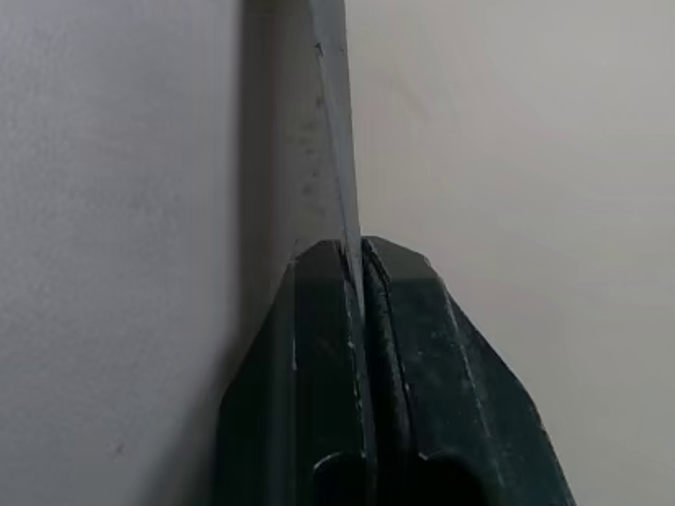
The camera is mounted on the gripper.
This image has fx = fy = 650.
> Given 40 mm, is the surface at [41, 266] nearer the camera than that? Write 1 for yes and 0 for no.
0
> How far into the scene is the surface at [441, 90], counting from the camera? (Unit: mm)
129 mm
> does the surface at [208, 103] exceed 180 mm in distance from the camera
Write 1 for yes and 0 for no.
0
> Distance of the surface at [63, 17] from the lens? (Unit: mm)
111 mm
> From where this photo was taken, how far away is the surface at [228, 131]? (Unit: mm)
115 mm
> how far the surface at [43, 97] from the surface at [208, 103]
(Unit: mm)
29 mm
> please estimate depth for the surface at [13, 38]
(Unit: mm)
105 mm
